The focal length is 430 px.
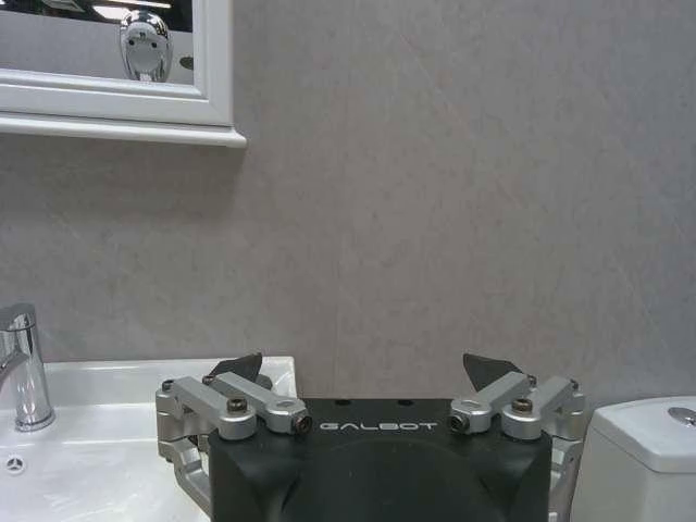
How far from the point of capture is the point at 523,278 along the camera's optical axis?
0.85 meters

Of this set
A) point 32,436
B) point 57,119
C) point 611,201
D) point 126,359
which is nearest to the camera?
point 57,119

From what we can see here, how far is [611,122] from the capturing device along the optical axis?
0.81 meters

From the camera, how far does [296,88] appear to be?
2.232 ft

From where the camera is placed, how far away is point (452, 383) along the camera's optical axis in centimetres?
87.2

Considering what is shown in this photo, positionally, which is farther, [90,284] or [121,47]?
[90,284]

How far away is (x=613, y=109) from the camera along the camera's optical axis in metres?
0.80

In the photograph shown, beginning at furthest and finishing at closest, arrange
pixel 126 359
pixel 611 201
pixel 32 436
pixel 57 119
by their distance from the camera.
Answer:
pixel 611 201
pixel 126 359
pixel 32 436
pixel 57 119

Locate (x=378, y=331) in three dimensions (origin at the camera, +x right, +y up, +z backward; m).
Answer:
(0.073, -0.126, -0.811)

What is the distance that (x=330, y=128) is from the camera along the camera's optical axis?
70.6cm

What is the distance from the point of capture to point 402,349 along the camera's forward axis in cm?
83.1

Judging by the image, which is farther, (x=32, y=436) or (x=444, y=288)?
(x=444, y=288)

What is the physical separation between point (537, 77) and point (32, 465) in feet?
3.38

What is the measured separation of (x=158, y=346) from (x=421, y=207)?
20.72 inches

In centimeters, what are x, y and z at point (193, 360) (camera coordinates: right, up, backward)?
(-25.9, -16.7, -74.1)

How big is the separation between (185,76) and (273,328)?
0.43 meters

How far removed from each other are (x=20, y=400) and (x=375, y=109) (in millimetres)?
718

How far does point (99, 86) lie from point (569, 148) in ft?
2.59

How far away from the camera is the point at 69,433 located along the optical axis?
0.64 m

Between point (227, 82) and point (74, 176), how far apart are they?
29.4 cm

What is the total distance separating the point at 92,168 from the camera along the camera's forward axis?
0.65 meters

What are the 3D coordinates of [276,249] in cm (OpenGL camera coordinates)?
(-11.1, 2.7, -73.6)
